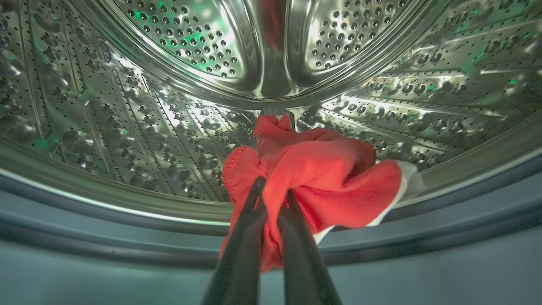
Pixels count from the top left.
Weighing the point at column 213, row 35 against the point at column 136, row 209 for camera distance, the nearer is the point at column 136, row 209.
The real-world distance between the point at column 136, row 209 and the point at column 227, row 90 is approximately 28.8 centimetres.
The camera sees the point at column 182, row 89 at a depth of 34.8 centimetres.
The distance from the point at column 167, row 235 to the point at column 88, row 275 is 4.8 centimetres.
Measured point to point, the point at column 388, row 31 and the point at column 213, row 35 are 27.0 centimetres apart.
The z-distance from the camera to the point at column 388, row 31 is 30.1 centimetres.
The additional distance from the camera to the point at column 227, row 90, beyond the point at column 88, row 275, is 26.5 centimetres.
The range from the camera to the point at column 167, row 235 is 14.9 centimetres.
